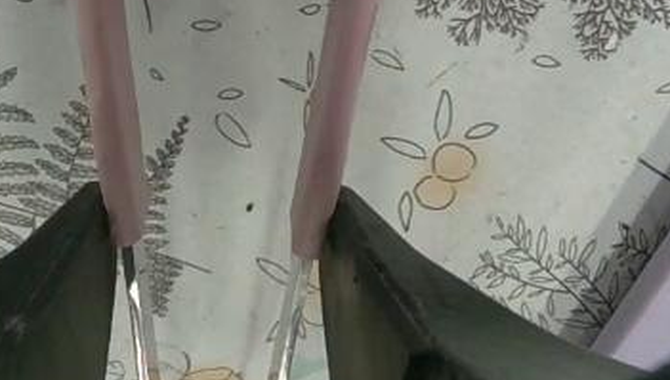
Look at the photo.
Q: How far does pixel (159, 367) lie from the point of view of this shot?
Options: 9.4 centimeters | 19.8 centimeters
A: 19.8 centimeters
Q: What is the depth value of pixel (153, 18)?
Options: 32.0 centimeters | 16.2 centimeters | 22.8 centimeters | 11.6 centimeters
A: 16.2 centimeters
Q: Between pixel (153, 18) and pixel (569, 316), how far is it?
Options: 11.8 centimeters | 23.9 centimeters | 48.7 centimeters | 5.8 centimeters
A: 11.8 centimeters
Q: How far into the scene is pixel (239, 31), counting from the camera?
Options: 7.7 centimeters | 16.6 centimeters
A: 16.6 centimeters
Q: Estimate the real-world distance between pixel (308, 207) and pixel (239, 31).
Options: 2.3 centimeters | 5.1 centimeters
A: 5.1 centimeters
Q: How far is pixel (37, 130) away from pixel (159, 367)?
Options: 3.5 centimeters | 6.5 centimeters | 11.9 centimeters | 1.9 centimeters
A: 6.5 centimeters
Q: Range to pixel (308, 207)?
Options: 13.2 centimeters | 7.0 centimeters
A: 13.2 centimeters
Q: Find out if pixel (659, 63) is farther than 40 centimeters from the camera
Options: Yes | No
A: No
